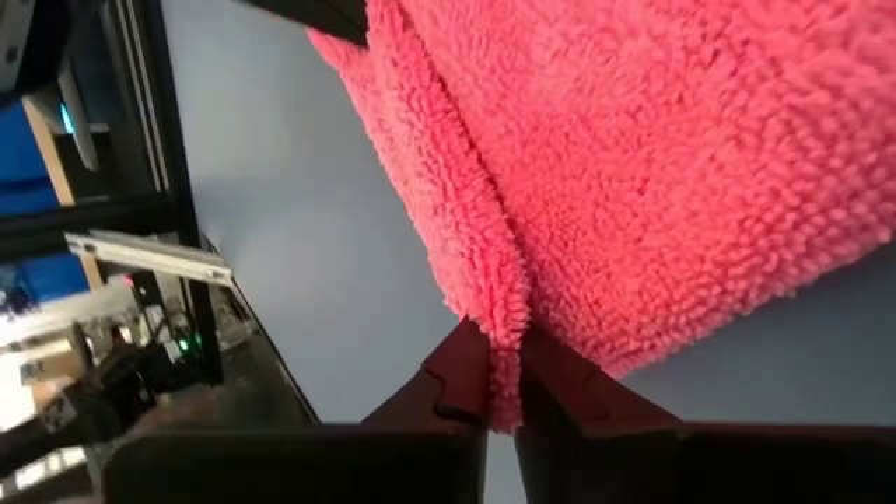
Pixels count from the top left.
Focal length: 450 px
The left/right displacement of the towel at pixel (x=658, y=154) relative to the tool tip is 3 centimetres right.
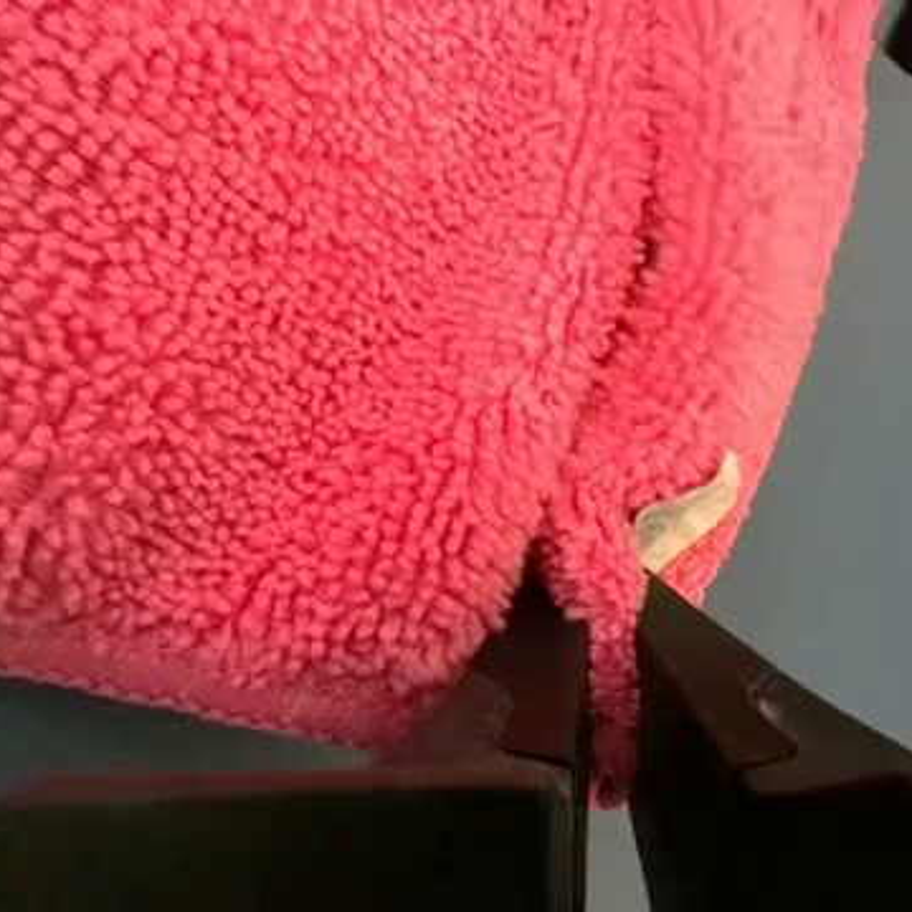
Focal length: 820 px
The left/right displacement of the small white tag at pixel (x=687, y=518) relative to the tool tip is 1 centimetre right.
